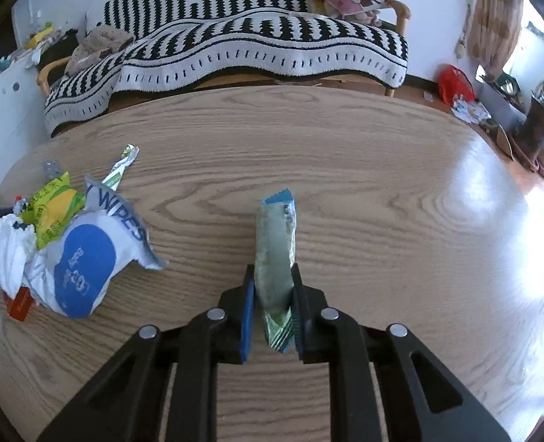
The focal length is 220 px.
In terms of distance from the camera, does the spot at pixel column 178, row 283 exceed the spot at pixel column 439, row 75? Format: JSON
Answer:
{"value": false}
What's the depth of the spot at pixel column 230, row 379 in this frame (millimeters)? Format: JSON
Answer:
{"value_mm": 99}
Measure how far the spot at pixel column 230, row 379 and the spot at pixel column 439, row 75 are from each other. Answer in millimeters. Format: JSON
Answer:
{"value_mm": 2258}
